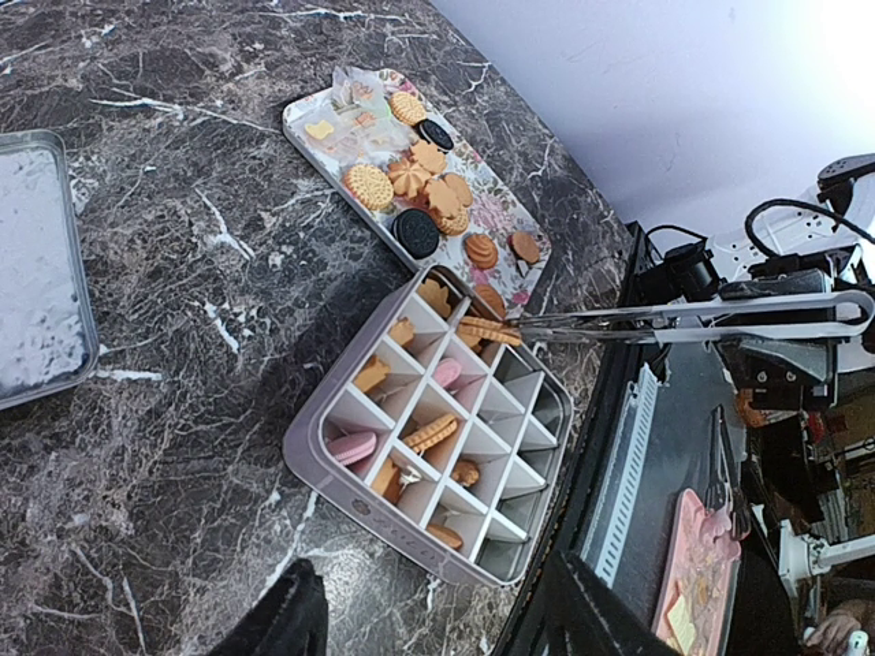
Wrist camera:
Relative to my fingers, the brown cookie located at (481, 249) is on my right.
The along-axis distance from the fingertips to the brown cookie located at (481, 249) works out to 39.9 centimeters.
